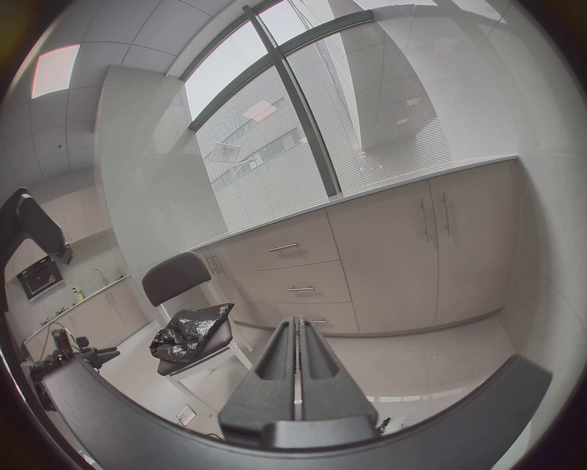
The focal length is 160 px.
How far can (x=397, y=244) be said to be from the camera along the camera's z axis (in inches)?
19.92

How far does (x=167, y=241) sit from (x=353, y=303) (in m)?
1.388

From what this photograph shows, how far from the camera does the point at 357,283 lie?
62.4 centimetres

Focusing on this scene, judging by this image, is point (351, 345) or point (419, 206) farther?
point (351, 345)

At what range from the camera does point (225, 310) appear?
0.698 metres

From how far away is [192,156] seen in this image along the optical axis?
1.377m

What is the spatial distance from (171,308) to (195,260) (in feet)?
2.021

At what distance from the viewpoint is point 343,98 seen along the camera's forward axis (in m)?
0.773

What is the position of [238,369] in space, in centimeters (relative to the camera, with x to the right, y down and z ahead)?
(-35.9, 87.2, 80.1)

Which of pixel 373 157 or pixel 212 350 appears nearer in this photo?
pixel 212 350

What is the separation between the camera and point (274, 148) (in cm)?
108.1

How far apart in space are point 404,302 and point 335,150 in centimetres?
91.8

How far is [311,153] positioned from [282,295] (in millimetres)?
897

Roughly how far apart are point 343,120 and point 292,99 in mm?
363

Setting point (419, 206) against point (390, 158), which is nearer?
point (419, 206)

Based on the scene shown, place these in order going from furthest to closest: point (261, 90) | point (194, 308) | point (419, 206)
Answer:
point (194, 308) > point (261, 90) > point (419, 206)

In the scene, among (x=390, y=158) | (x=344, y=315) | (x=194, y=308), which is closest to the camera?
(x=344, y=315)

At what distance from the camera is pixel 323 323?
786mm

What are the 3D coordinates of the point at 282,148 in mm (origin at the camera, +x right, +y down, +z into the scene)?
(-83, -622, 1051)

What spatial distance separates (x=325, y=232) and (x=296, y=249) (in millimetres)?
158

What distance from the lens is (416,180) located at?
409mm

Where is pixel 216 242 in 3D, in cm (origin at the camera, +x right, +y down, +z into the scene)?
(-47.7, 4.9, 92.3)

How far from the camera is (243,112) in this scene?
108.1 centimetres
